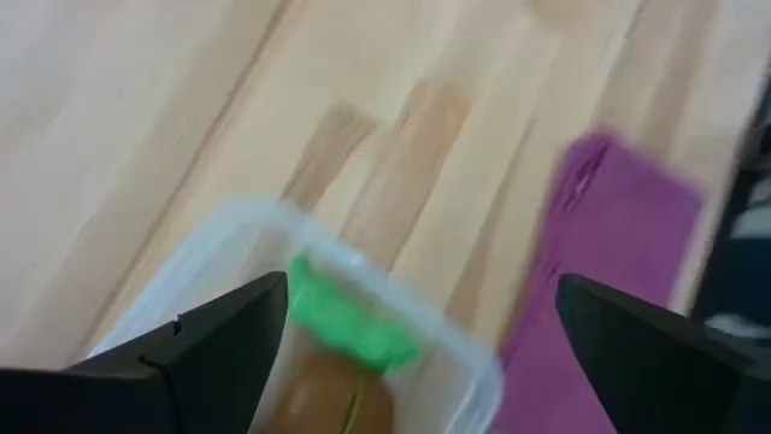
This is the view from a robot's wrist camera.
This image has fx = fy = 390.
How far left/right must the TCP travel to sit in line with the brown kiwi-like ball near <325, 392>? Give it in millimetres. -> Left: 44 mm
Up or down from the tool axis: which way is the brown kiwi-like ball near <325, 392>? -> Down
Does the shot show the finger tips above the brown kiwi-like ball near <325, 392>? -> Yes
